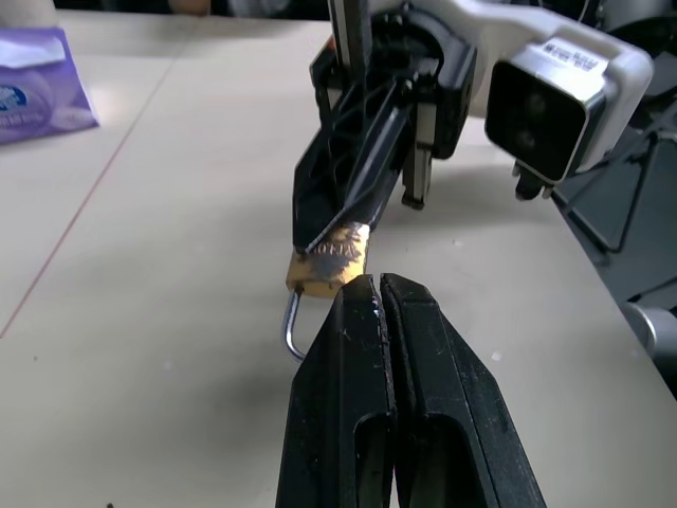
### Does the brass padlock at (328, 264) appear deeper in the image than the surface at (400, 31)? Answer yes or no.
No

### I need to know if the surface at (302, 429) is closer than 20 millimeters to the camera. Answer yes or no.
No

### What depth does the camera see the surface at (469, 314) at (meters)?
0.257 meters

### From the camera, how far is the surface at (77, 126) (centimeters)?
38.8 centimeters

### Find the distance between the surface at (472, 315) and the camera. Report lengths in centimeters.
25.6 centimeters

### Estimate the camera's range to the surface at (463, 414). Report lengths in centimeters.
6.0 centimeters

